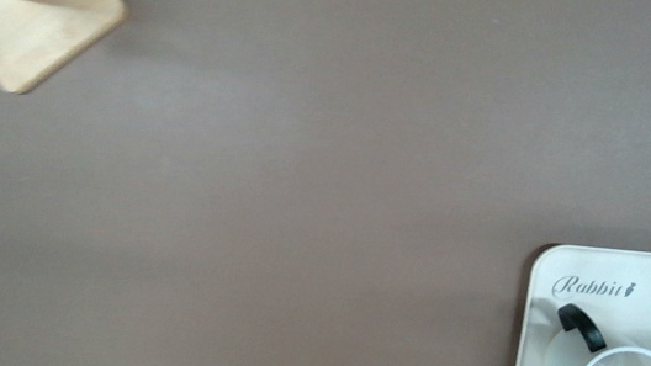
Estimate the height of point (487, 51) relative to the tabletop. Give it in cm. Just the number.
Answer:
0.0
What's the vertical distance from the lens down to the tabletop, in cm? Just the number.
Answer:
51.6
